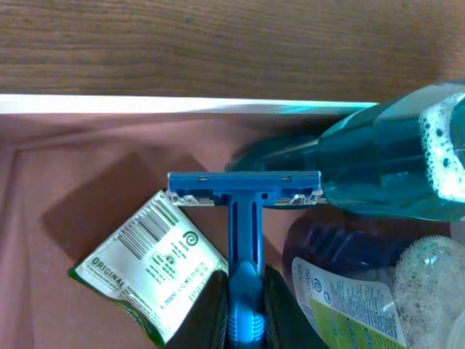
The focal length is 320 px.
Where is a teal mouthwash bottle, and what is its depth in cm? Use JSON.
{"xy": [443, 153], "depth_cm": 7.0}
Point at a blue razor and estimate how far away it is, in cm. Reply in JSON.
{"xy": [249, 192], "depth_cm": 9.0}
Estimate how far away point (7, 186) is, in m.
0.155
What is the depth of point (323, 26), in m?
0.233
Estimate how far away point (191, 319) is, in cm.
6.5
